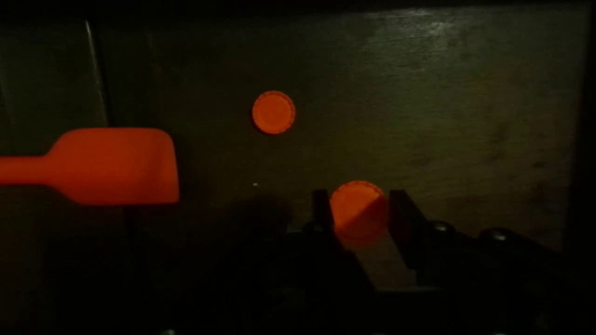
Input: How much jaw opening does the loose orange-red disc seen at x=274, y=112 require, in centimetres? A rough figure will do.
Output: 3 centimetres.
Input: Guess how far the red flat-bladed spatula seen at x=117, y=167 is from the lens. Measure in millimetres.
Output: 255 millimetres.
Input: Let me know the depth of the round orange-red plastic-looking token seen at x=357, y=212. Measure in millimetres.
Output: 182 millimetres.
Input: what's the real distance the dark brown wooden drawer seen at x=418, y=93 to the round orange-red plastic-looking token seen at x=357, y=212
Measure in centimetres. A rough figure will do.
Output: 13 centimetres.
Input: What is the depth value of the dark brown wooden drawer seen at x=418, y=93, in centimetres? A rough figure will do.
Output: 26 centimetres.
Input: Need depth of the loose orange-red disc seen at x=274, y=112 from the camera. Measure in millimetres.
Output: 256 millimetres.
